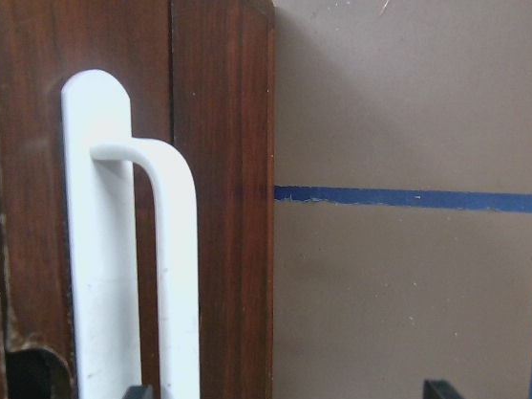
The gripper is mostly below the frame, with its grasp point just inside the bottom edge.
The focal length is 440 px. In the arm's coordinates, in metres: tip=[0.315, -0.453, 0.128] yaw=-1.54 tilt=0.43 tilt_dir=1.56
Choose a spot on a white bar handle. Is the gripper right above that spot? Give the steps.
White bar handle: pixel (169, 288)
Where the gripper would land: (358, 306)
Offset right in the image ≈ -0.022 m
Offset up in the image ≈ 0.044 m
Image right, in the arm's axes = (cos(yaw), sin(yaw)) = (cos(-1.54), sin(-1.54)) = (0.031, -1.000)
Image up, in the arm's axes = (-sin(yaw), cos(yaw)) = (1.000, 0.031)
Move = offset right * image right + offset up * image up = -0.022 * (0.031, -1.000) + 0.044 * (1.000, 0.031) = (0.043, 0.023) m
Target = tip + move = (0.315, -0.453) + (0.043, 0.023) = (0.358, -0.430) m
Length of the move = sqrt(0.043^2 + 0.023^2) = 0.049 m
Lined up (within 0.02 m)? 0.049 >= 0.02, so no
